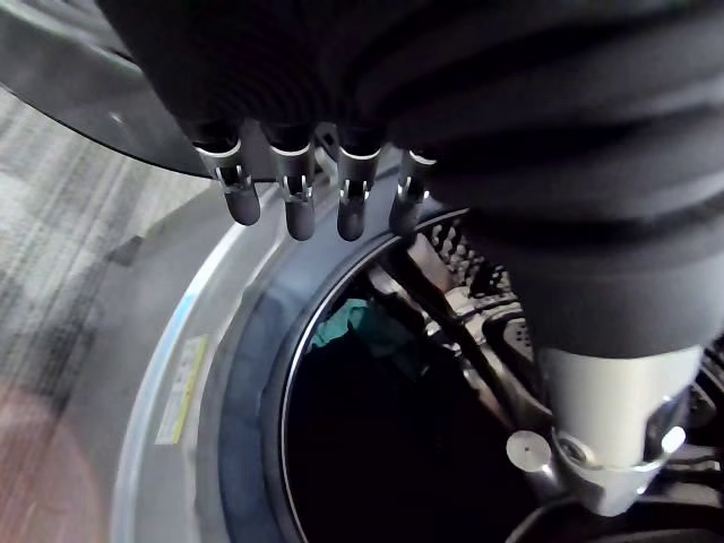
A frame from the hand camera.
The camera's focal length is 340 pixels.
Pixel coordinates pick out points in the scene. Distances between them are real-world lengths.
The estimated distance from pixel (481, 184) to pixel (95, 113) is 0.30 m.
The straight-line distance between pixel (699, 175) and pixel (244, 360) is 0.30 m.
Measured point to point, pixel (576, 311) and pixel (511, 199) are 0.03 m apart.
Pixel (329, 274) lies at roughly 0.32 m from the camera.
